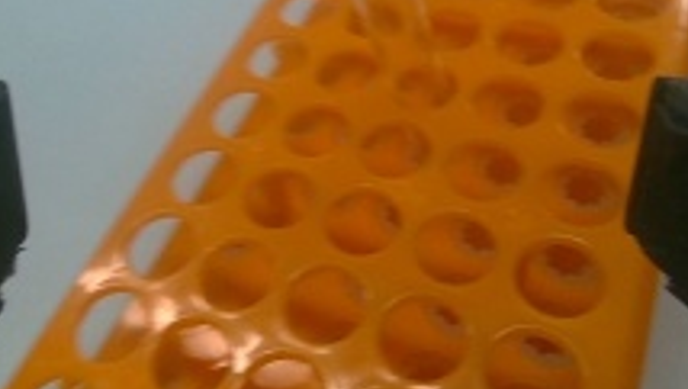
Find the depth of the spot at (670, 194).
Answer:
8.7 centimeters
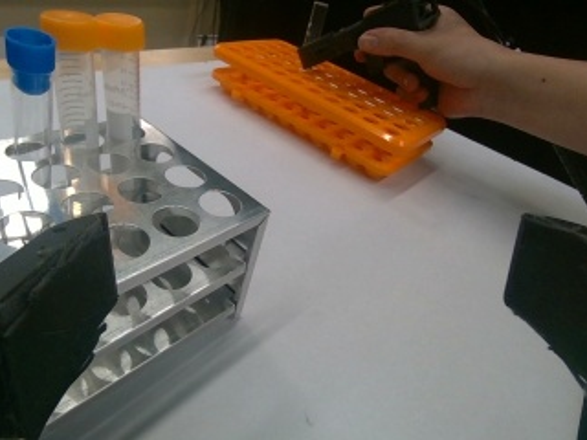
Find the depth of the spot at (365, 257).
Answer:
29.3 centimeters
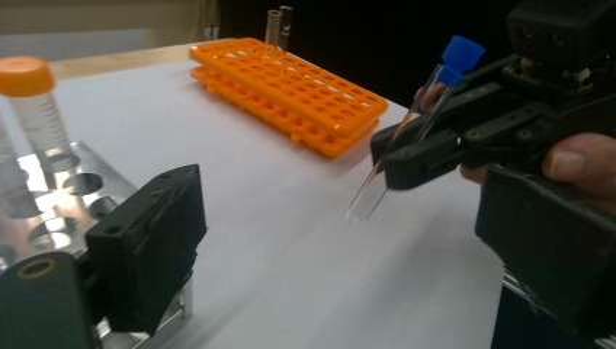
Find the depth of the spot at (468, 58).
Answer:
15.1 centimeters
